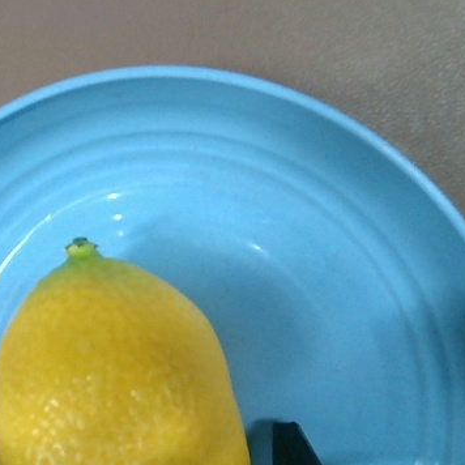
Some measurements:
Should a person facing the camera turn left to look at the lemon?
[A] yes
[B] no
B
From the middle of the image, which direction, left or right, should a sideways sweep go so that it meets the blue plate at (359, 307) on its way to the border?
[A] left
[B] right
B
